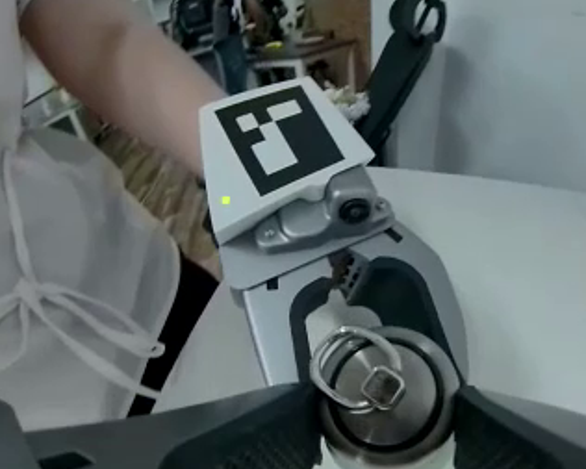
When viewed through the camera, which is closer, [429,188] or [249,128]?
[249,128]

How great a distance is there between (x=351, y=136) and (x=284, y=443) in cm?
14.8

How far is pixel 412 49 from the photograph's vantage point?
23.60 inches

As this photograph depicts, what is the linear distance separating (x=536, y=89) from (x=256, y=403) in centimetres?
87.5

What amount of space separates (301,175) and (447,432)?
131 mm

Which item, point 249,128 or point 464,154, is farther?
point 464,154

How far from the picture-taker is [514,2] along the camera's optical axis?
482 mm

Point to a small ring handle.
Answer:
(353, 369)

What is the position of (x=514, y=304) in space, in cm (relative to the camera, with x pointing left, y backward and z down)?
(-21.5, -21.3, 7.1)

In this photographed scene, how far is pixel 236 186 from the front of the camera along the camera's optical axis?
13.9 centimetres

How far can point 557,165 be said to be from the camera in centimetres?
49.3

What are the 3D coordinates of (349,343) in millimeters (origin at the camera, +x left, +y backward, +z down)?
(-19, -97, 40)

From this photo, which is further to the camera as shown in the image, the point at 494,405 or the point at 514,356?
the point at 514,356

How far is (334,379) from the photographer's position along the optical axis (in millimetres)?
94

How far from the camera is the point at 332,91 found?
84.5cm

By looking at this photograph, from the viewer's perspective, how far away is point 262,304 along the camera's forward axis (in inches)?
5.79

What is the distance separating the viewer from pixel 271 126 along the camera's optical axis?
0.149m

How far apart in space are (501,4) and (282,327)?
39.34 inches
